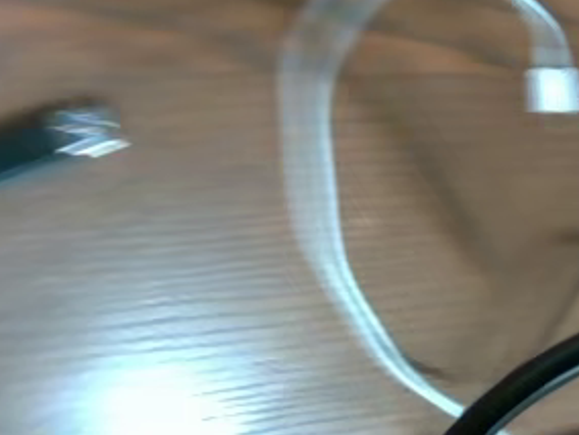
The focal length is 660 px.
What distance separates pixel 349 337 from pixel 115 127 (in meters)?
0.11

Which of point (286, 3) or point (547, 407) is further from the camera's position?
point (547, 407)

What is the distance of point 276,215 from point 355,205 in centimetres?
2.9

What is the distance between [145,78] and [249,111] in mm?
33

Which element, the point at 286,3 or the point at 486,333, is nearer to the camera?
the point at 286,3

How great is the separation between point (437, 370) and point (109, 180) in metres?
0.14

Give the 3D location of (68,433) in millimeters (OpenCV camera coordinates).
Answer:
(-73, 73, 234)

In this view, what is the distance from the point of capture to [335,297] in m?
0.24

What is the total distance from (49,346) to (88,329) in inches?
0.49

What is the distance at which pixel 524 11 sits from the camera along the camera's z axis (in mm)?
243

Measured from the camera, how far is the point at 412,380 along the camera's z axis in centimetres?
25.6

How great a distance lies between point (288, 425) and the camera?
24.9 cm

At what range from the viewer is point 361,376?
252 mm

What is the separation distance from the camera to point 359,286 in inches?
9.69

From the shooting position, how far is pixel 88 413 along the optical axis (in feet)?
0.77

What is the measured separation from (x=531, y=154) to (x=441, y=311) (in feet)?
0.23

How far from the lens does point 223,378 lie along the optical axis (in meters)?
0.24

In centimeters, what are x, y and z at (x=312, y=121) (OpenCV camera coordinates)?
(0.9, -3.3, 23.5)

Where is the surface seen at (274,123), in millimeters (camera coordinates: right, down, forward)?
(-4, -31, 233)

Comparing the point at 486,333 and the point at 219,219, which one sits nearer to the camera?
the point at 219,219

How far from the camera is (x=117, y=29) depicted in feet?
0.72
